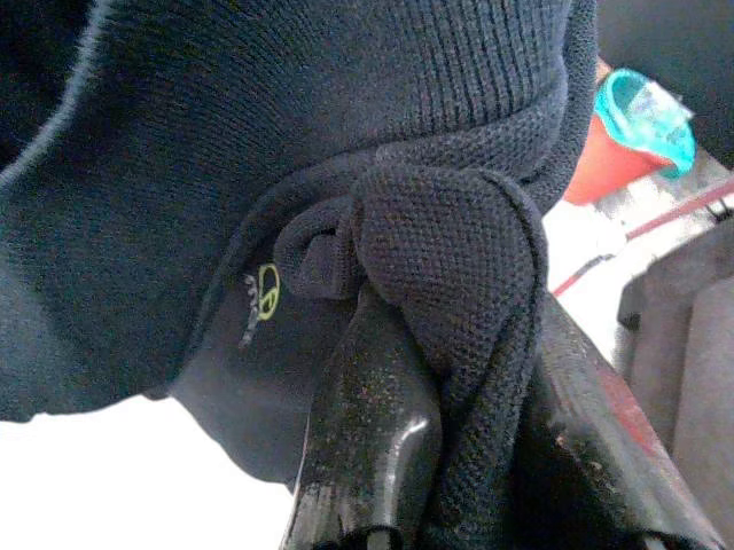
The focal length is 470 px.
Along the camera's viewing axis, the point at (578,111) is eight centimetres out.
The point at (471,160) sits seven centimetres from the camera.
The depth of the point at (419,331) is seven centimetres.
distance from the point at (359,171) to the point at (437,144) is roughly two centimetres
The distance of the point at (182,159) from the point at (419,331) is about seven centimetres.
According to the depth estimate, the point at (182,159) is ten centimetres from the camera.
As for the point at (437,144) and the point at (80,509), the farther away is the point at (80,509).
